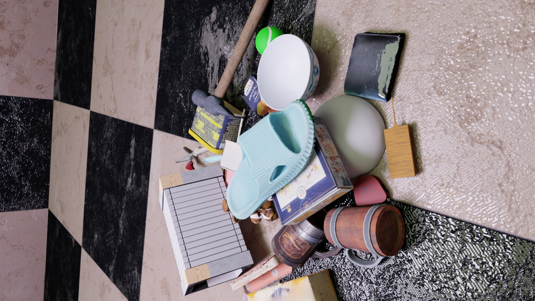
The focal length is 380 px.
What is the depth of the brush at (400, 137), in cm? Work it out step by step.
Edges: (391, 97), (403, 177)
Real span across the line of sight ≈ 13.1 cm
Span in pixels = √((403 − 391)² + (177 − 97)²) = 81 px
Depth = focal length × real span ÷ span in pixels = 380 × 13.1 ÷ 81 = 61.5 cm
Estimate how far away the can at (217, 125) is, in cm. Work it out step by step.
Edges: (224, 100), (208, 149)
Real span across the line of sight ≈ 12.9 cm
Span in pixels = √((224 − 208)² + (149 − 100)²) = 52 px
Depth = focal length × real span ÷ span in pixels = 380 × 12.9 ÷ 52 = 94.3 cm
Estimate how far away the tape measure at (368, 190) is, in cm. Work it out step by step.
Edges: (352, 190), (387, 190)
Real span across the line of sight ≈ 6.0 cm
Span in pixels = 387 − 352 = 35 px
Depth = focal length × real span ÷ span in pixels = 380 × 6.0 ÷ 35 = 65.1 cm
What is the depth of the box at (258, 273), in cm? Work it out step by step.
Edges: (231, 287), (280, 261)
Real span across the line of sight ≈ 12.3 cm
Span in pixels = √((280 − 231)² + (287 − 261)²) = 55 px
Depth = focal length × real span ÷ span in pixels = 380 × 12.3 ÷ 55 = 85.0 cm
